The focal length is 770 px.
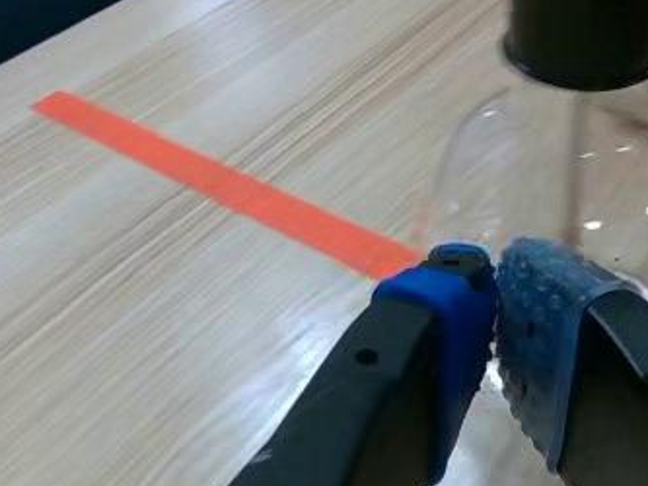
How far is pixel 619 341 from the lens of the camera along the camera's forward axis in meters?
0.088

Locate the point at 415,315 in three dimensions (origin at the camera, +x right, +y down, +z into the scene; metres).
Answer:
(0.012, 0.010, 0.100)

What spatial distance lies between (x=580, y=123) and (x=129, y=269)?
214mm

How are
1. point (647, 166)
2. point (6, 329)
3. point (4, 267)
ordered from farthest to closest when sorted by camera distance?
point (4, 267) > point (6, 329) > point (647, 166)

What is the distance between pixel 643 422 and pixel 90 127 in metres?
0.375

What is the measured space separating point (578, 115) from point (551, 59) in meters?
0.014

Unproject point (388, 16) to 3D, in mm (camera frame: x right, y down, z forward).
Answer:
(38, -133, 448)

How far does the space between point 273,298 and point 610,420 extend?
0.216 meters

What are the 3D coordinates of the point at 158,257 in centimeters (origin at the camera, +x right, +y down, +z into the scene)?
(-6.7, 0.6, 33.0)

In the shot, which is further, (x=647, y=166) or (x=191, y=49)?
(x=191, y=49)

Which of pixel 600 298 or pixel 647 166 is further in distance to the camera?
pixel 647 166

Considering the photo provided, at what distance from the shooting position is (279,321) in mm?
290

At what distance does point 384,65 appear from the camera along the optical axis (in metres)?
0.409

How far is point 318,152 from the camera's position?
363 mm

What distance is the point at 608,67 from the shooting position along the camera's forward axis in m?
0.161

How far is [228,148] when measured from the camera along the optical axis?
37.9cm

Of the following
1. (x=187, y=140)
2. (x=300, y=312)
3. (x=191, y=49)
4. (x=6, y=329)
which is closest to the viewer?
(x=300, y=312)

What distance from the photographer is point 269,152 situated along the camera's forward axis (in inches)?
14.58

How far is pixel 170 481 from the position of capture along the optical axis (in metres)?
0.250

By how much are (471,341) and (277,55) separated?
350 mm

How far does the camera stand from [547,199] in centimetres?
18.3

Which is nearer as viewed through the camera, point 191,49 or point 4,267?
point 4,267

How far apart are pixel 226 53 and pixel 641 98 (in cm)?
31.5
